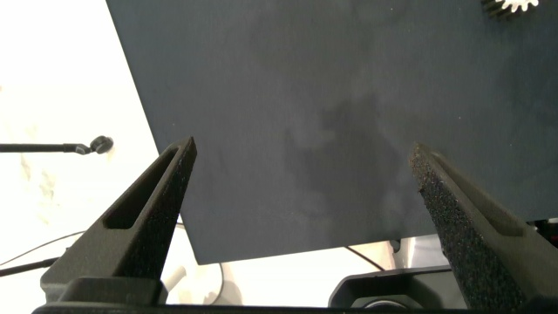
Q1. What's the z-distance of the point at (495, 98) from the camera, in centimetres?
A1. The camera is 28.6 centimetres from the point at (495, 98).

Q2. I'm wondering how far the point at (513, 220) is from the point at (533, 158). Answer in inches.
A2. They're about 11.1 inches apart.

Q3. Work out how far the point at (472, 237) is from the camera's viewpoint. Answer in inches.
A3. About 3.2 inches from the camera.

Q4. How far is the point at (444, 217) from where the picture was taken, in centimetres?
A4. Looks like 9.7 centimetres.

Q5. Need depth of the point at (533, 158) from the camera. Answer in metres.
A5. It's 0.289 metres away.

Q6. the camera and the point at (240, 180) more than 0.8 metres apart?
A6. no

